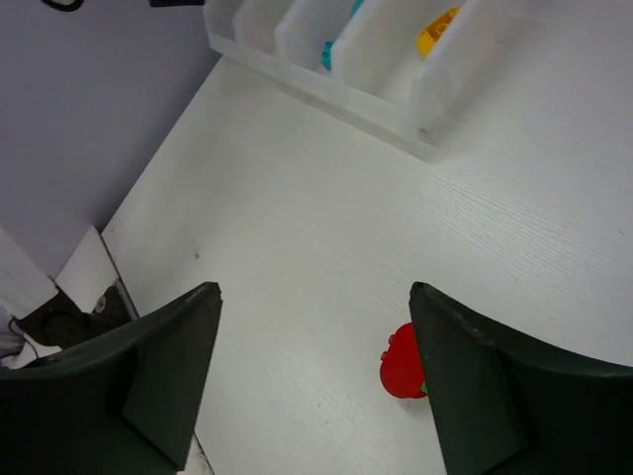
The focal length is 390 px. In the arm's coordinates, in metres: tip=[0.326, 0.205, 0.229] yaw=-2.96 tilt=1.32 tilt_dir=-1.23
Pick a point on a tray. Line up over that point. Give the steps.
Tray: pixel (396, 109)
Going straight down, the gripper lands at: (463, 354)
Offset right in the image ≈ -0.019 m
Offset up in the image ≈ 0.235 m
Image right, in the arm's axes = (cos(yaw), sin(yaw)) = (cos(-2.96), sin(-2.96)) = (-0.984, -0.181)
Image up, in the arm's axes = (-sin(yaw), cos(yaw)) = (0.181, -0.984)
Move = offset right * image right + offset up * image up = -0.019 * (-0.984, -0.181) + 0.235 * (0.181, -0.984) = (0.061, -0.228) m
Goal = tip + move = (0.326, 0.205) + (0.061, -0.228) = (0.387, -0.023) m
Length of the move = sqrt(0.061^2 + (-0.228)^2) = 0.236 m
Lined up before the move (within 0.02 m)? 0.236 >= 0.02, so no
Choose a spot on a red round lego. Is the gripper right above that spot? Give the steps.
Red round lego: pixel (403, 362)
Going straight down, the gripper lands at: (463, 354)
Offset right in the image ≈ -0.041 m
Offset up in the image ≈ -0.007 m
Image right, in the arm's axes = (cos(yaw), sin(yaw)) = (cos(-2.96), sin(-2.96)) = (-0.984, -0.181)
Image up, in the arm's axes = (-sin(yaw), cos(yaw)) = (0.181, -0.984)
Move = offset right * image right + offset up * image up = -0.041 * (-0.984, -0.181) + (-0.007) * (0.181, -0.984) = (0.039, 0.014) m
Goal = tip + move = (0.326, 0.205) + (0.039, 0.014) = (0.365, 0.219) m
Length of the move = sqrt(0.039^2 + 0.014^2) = 0.041 m
Lined up (within 0.02 m)? 0.041 >= 0.02, so no
